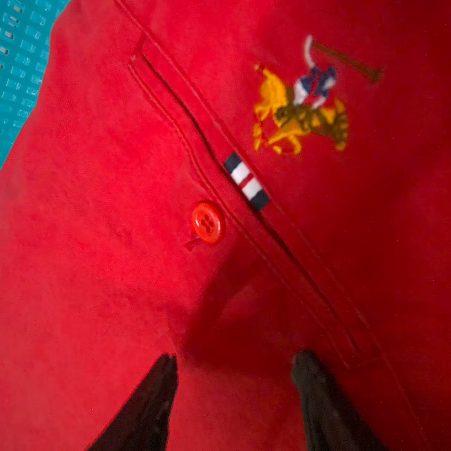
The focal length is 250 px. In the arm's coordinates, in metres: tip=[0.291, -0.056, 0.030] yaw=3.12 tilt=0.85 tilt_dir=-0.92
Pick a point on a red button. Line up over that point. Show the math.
Red button: pixel (207, 218)
Spot straight below the gripper: (241, 362)
Offset right in the picture ≈ -0.005 m
Offset up in the picture ≈ 0.051 m
Picture right, in the arm's axes = (cos(yaw), sin(yaw)) = (cos(3.12), sin(3.12)) = (-1.000, 0.022)
Picture up, in the arm's axes = (-sin(yaw), cos(yaw)) = (-0.022, -1.000)
Move = offset right * picture right + offset up * picture up = -0.005 * (-1.000, 0.022) + 0.051 * (-0.022, -1.000) = (0.004, -0.051) m
Target = tip + move = (0.291, -0.056) + (0.004, -0.051) = (0.295, -0.107) m
Distance to move = sqrt(0.004^2 + (-0.051)^2) = 0.051 m
Lined up before moving (within 0.02 m)? 0.051 >= 0.02, so no
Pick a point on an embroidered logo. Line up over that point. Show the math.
Embroidered logo: pixel (295, 107)
Spot straight below the gripper: (241, 362)
Offset right in the picture ≈ 0.032 m
Offset up in the picture ≈ 0.081 m
Picture right, in the arm's axes = (cos(yaw), sin(yaw)) = (cos(3.12), sin(3.12)) = (-1.000, 0.022)
Picture up, in the arm's axes = (-sin(yaw), cos(yaw)) = (-0.022, -1.000)
Move = offset right * picture right + offset up * picture up = 0.032 * (-1.000, 0.022) + 0.081 * (-0.022, -1.000) = (-0.034, -0.080) m
Target = tip + move = (0.291, -0.056) + (-0.034, -0.080) = (0.257, -0.136) m
Distance to move = sqrt((-0.034)^2 + (-0.080)^2) = 0.087 m
Lined up before moving (within 0.02 m)? 0.087 >= 0.02, so no
